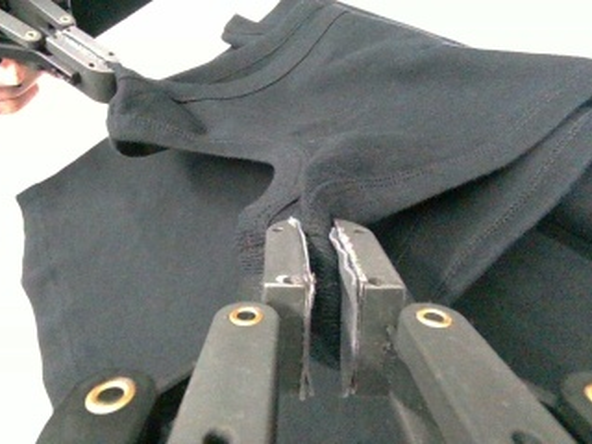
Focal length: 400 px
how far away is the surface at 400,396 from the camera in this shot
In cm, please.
Close to 6.9 cm.
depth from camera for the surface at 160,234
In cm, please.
24.0 cm from the camera.
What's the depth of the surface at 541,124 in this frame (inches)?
Somewhere near 5.8 in.
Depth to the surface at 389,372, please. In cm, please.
Maybe 7.5 cm.
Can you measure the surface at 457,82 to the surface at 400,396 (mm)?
About 169 mm, straight-line.
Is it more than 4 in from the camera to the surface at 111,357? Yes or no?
yes
